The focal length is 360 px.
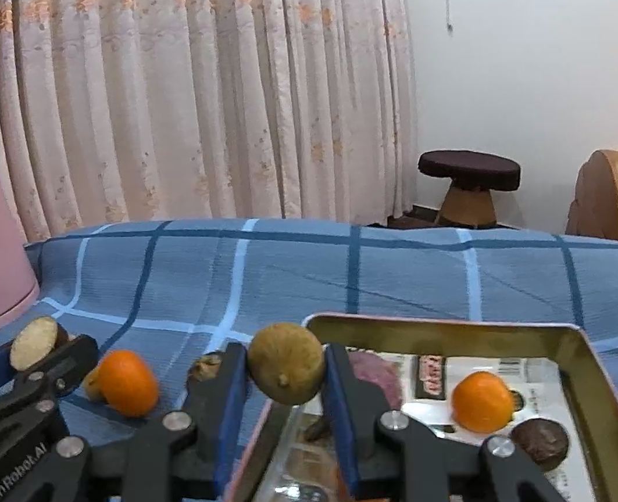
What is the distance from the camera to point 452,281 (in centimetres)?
28.6

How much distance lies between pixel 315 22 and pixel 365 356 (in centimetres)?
170.3

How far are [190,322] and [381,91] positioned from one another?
2.03m

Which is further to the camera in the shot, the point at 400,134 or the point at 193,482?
the point at 400,134

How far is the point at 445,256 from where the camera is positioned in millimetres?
298

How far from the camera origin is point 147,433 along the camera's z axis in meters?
0.07

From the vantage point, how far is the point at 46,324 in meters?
0.14

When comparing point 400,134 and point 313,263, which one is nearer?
point 313,263

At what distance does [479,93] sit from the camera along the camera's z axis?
2.03 meters

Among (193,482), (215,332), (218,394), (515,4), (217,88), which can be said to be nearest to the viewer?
(193,482)

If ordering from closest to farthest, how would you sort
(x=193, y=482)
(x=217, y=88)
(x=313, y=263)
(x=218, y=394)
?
(x=193, y=482) < (x=218, y=394) < (x=313, y=263) < (x=217, y=88)

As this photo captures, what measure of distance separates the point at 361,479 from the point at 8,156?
1084 mm

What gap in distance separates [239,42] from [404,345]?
1.29m

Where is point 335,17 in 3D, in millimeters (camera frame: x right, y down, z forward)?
(160, -1210, 1557)

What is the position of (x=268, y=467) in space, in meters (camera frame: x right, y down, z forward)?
(-0.020, 0.118, 0.168)

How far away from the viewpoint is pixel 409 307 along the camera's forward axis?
284mm

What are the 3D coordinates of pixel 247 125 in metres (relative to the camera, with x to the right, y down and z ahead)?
(-0.231, -0.485, 1.304)

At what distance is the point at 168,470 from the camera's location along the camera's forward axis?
57 mm

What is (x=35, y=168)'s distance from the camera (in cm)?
77.7

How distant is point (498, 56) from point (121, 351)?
2510 millimetres

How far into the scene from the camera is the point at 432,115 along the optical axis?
2.30 metres

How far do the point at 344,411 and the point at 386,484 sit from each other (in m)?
0.02

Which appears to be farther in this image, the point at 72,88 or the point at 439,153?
the point at 439,153
